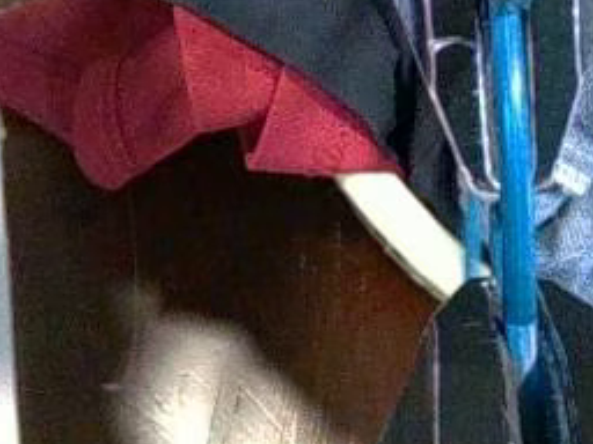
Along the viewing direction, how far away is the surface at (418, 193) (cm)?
22.9 centimeters
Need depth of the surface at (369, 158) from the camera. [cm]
22.6 centimeters
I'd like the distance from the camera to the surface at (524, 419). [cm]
8.5 centimeters
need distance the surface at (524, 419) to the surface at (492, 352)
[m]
0.007 meters
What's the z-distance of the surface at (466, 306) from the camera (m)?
0.092 meters
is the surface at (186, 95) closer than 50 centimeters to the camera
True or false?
true
